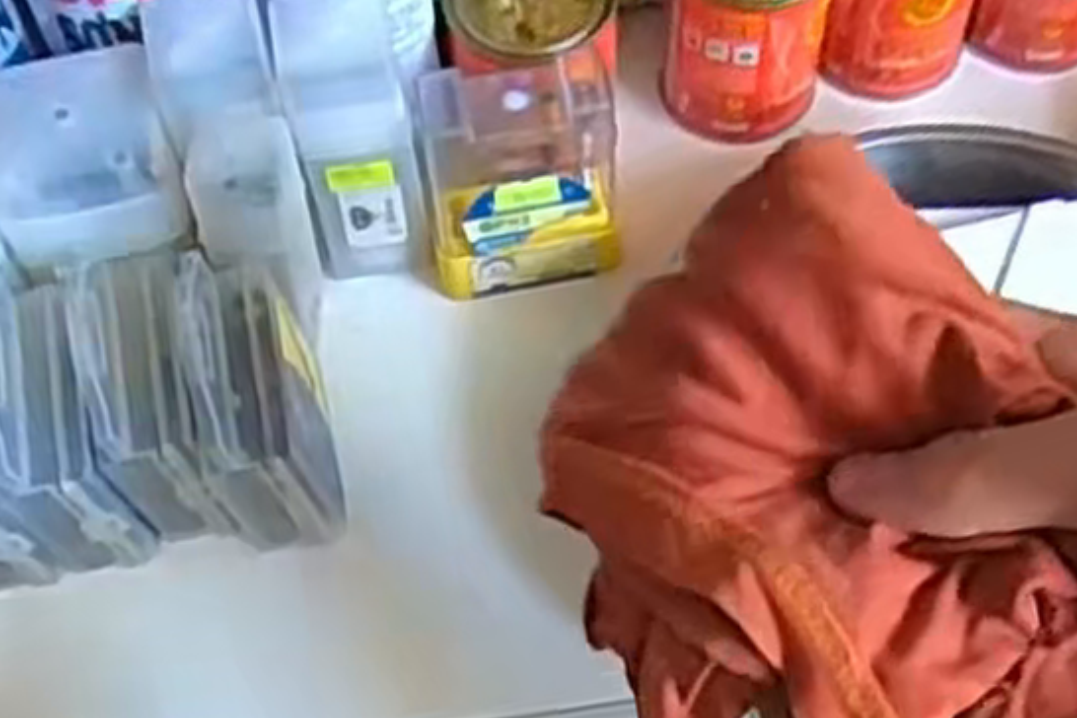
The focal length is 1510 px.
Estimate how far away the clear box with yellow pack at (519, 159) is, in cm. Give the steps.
Edges: (517, 70), (517, 290)
True size: about 7.2 cm
Size in pixels = 290 - 70 = 220 px
Distance from the camera = focal length * true size / size in pixels = 1510 * 7.2 / 220 = 49.4 cm
